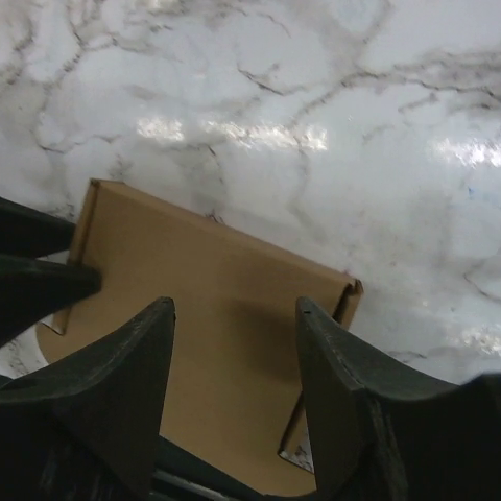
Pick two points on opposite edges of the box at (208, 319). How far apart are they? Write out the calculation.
Physical size: about 10.5 cm
Edges: (162, 434), (243, 234)
Size in pixels = sqrt((243 - 162)^2 + (434 - 234)^2) = 216 px
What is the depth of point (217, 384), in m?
0.184
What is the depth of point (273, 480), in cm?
18.2
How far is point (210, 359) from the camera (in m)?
0.184
